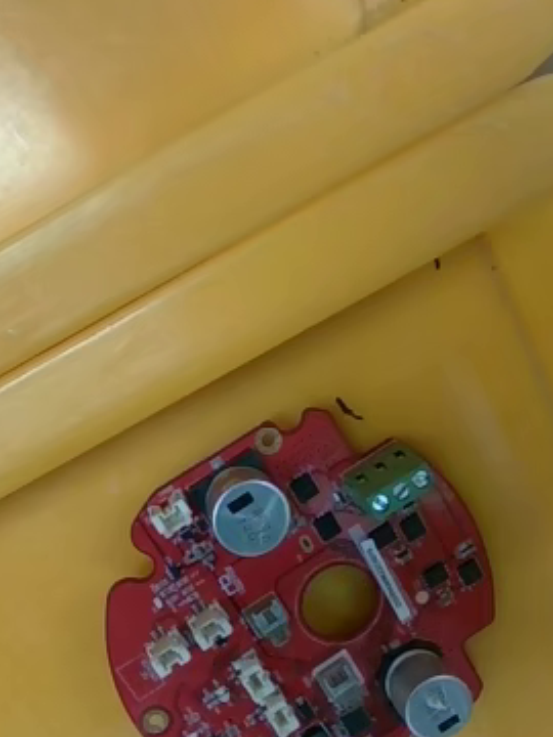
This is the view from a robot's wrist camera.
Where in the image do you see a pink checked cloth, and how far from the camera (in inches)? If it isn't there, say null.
null

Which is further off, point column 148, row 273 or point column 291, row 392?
point column 291, row 392

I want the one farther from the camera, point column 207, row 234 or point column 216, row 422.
point column 216, row 422

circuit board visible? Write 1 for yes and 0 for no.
1

